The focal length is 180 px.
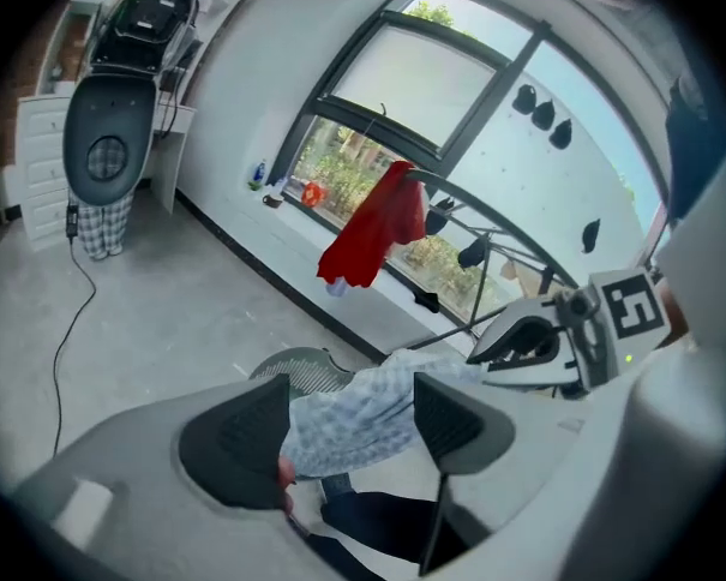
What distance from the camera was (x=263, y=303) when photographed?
89.4cm

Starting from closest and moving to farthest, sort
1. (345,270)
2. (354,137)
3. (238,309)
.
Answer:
(345,270) < (238,309) < (354,137)

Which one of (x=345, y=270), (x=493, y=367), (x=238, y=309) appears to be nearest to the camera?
(x=493, y=367)

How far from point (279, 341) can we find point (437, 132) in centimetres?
134.8

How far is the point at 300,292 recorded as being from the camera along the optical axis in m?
0.976

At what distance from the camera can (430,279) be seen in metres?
1.134

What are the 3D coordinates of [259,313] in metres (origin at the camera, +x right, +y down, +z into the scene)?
(-0.516, 0.119, 0.833)

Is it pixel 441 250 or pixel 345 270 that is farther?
pixel 441 250

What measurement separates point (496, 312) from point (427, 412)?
852 millimetres

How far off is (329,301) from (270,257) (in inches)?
16.44

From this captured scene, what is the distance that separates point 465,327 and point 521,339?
0.706 metres

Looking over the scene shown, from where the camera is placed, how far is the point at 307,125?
0.903 m

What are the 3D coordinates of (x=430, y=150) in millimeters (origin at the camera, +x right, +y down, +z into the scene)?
(355, -725, 778)

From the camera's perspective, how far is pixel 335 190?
107.2 cm

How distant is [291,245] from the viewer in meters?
0.881

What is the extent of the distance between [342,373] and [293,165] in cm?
131.9

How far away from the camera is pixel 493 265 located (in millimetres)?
991

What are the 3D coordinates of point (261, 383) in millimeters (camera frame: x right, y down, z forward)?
(-44, 41, 68)

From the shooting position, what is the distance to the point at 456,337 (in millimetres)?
975

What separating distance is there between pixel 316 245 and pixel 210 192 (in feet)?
2.847

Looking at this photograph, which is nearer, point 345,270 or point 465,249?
point 345,270

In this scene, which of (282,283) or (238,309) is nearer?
(238,309)

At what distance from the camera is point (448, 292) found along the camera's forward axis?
113.5 centimetres
